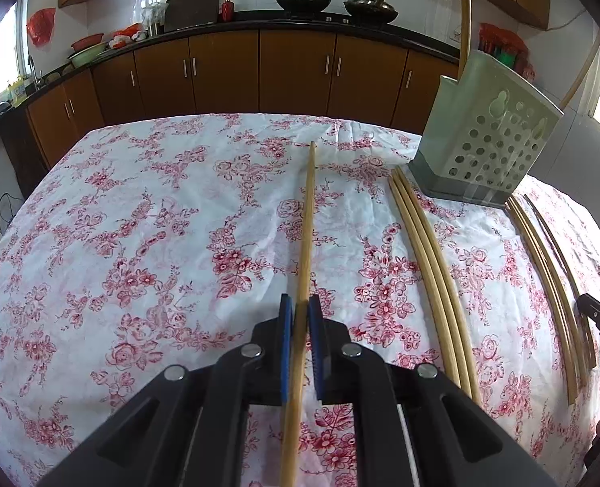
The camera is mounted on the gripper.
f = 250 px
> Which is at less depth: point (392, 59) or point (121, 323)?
point (121, 323)
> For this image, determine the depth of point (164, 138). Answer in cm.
about 24.0 centimeters
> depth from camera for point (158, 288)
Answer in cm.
about 12.8 centimeters
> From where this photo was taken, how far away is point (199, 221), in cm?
about 16.4 centimeters
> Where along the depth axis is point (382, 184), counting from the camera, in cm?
about 20.8 centimeters
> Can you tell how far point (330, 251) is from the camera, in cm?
about 15.7 centimeters
